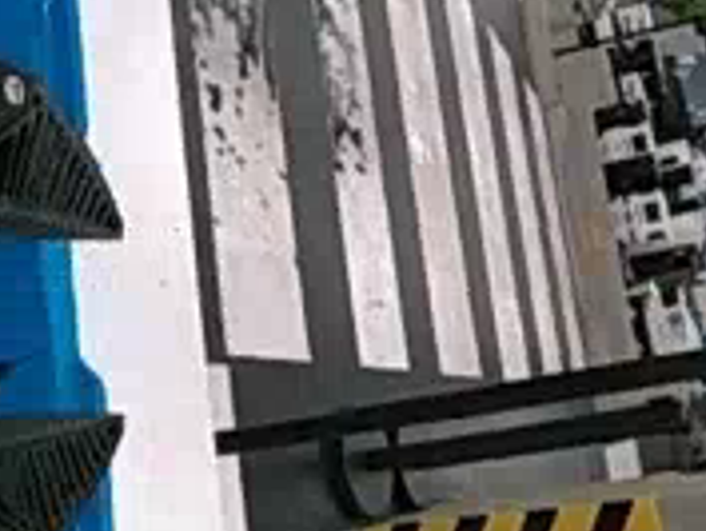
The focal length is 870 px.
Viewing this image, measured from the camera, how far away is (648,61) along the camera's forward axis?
28.183 ft

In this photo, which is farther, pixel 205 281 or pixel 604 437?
pixel 604 437

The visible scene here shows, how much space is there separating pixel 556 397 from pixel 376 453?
103.0cm

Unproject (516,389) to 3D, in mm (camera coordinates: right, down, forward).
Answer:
(282, 213, 1467)

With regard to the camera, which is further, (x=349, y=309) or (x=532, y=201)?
(x=532, y=201)

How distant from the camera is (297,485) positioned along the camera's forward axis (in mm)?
2107

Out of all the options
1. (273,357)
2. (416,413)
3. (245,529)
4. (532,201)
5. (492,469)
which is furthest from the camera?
(532,201)

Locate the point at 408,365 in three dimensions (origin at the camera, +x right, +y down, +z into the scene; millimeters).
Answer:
(196, 347, 2980)

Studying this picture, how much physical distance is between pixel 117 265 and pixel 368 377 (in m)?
2.233

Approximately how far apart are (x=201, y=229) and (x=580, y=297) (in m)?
5.131

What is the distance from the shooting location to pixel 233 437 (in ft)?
5.500

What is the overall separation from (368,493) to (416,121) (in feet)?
5.664

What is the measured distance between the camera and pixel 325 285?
8.118 feet

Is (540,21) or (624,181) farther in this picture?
(624,181)

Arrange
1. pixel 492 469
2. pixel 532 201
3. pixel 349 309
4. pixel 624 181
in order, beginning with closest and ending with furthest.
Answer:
pixel 349 309
pixel 492 469
pixel 532 201
pixel 624 181

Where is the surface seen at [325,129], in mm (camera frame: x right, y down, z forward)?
(-82, -413, 2698)

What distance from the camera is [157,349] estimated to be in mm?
455

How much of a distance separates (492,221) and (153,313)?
411.0 cm

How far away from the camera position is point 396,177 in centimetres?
324.9

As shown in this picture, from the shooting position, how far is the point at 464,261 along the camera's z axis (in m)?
3.864

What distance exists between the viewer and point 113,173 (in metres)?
0.453

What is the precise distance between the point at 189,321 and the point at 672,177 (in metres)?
9.153

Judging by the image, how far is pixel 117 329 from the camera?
430mm
